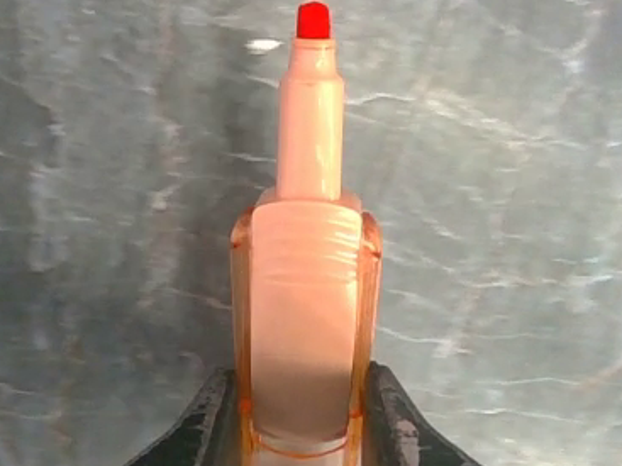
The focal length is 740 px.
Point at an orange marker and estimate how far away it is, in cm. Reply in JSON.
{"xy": [304, 236], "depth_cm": 12.3}
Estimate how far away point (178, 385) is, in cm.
15.4
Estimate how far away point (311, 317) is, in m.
0.13
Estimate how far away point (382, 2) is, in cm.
14.4
